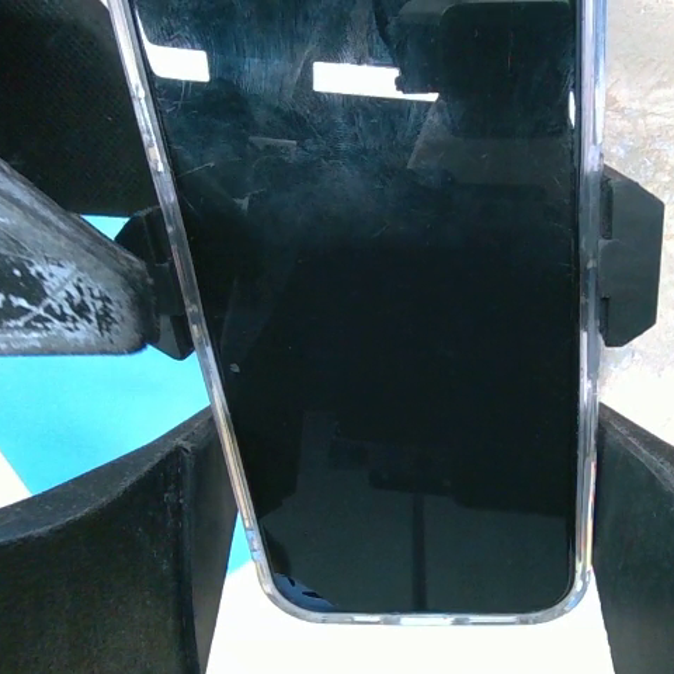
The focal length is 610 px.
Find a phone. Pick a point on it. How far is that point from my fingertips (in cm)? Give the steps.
Where the fingertips would meet: pixel (410, 409), depth ≈ 15.0 cm
Phone: pixel (369, 134), depth ≈ 9.6 cm
Forward = object depth − fingertip depth = 9.6 − 15.0 = -5.4 cm
Right of the fingertips ≈ -0.6 cm
Down from the fingertips ≈ -4.9 cm
Distance = √(forward² + right² + down²) = √((-5.4)² + (-0.6)² + (-4.9)²) = 7.3 cm
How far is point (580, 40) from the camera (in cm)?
8.8
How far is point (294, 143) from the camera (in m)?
0.098
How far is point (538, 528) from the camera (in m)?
0.122
